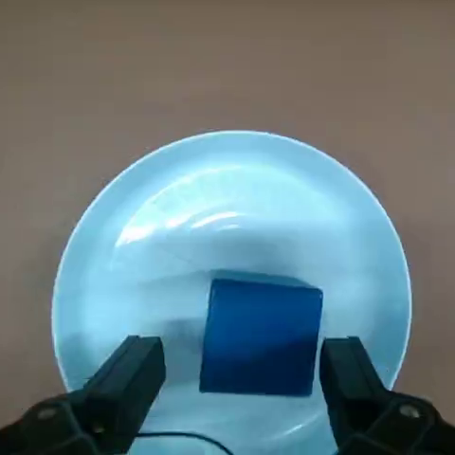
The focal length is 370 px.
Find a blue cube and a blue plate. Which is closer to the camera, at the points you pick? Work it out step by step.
Blue cube: pixel (261, 334), depth ≈ 16.1 cm
Blue plate: pixel (153, 227), depth ≈ 19.8 cm
Comparison: 16.1 < 19.8
Closer: blue cube
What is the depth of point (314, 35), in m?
0.221
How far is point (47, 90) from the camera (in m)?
0.195
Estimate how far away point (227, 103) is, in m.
0.211
